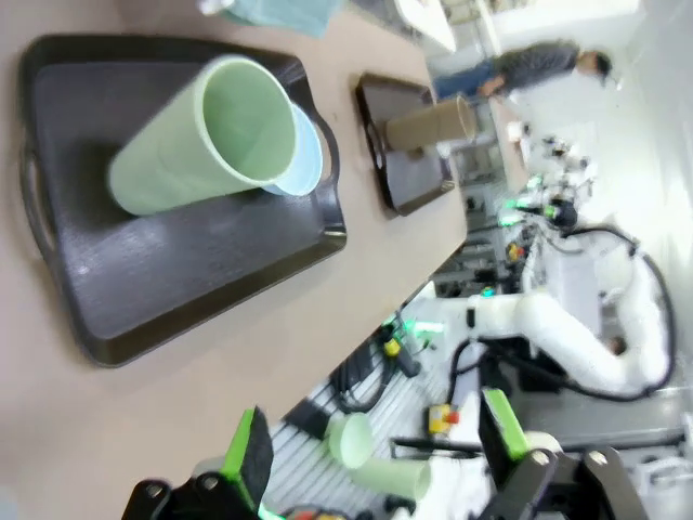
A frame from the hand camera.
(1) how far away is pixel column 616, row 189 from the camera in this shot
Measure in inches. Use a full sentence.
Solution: The camera sees pixel column 616, row 189 at a depth of 155 in.
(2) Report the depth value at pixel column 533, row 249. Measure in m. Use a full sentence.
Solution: The z-distance from the camera to pixel column 533, row 249 is 2.55 m.
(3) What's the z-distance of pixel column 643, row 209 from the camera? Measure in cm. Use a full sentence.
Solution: Pixel column 643, row 209 lies at roughly 381 cm from the camera.
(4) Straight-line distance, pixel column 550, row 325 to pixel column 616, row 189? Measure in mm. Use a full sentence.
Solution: Measured point to point, pixel column 550, row 325 and pixel column 616, row 189 are 4295 mm apart.
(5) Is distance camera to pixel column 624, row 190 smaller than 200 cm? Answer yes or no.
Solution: No
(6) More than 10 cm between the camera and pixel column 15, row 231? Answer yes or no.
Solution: Yes
